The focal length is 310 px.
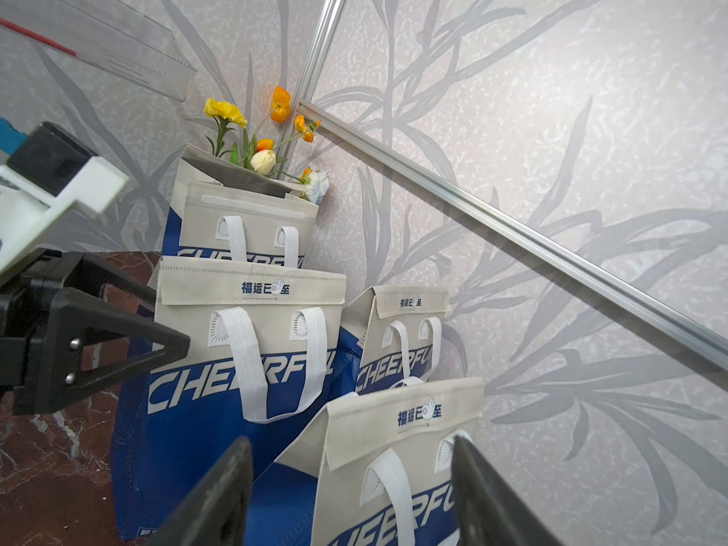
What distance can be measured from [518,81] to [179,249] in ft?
1.941

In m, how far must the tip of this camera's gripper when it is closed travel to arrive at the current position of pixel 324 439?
0.123

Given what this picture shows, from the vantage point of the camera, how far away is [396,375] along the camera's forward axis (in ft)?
1.432

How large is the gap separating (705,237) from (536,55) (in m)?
0.345

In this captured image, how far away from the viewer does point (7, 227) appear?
166mm

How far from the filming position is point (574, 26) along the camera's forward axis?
19.23 inches

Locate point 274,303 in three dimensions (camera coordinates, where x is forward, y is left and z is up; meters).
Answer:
(0.278, 0.083, -0.026)

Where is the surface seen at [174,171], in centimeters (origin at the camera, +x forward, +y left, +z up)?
(64.9, 41.3, 20.6)

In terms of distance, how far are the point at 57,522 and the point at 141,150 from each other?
564 millimetres

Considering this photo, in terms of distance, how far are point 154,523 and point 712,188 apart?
73.5 cm

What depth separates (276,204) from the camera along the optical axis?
1.500 feet

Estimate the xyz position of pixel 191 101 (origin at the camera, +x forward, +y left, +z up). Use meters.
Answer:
(0.605, 0.350, 0.323)

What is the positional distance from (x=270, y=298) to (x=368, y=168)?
495 millimetres

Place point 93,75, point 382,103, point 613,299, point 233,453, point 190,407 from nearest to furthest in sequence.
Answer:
point 233,453 < point 190,407 < point 613,299 < point 93,75 < point 382,103

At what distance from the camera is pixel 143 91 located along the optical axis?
540mm

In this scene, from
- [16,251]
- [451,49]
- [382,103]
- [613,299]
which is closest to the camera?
[16,251]

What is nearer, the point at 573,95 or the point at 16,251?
the point at 16,251

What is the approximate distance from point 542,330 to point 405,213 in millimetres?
324

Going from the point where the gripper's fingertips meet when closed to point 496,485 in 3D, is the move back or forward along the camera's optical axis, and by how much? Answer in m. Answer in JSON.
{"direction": "back", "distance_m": 0.021}

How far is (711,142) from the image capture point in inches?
16.60

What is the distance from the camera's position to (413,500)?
23.9cm

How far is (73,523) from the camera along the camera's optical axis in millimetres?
273

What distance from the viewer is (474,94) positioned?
570mm

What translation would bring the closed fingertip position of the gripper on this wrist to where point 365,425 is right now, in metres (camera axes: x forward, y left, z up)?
(0.109, -0.004, -0.043)

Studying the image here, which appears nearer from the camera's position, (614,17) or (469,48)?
(614,17)

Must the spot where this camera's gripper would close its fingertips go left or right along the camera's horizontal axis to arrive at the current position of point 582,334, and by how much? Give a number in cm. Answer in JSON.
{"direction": "right", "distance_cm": 35.2}
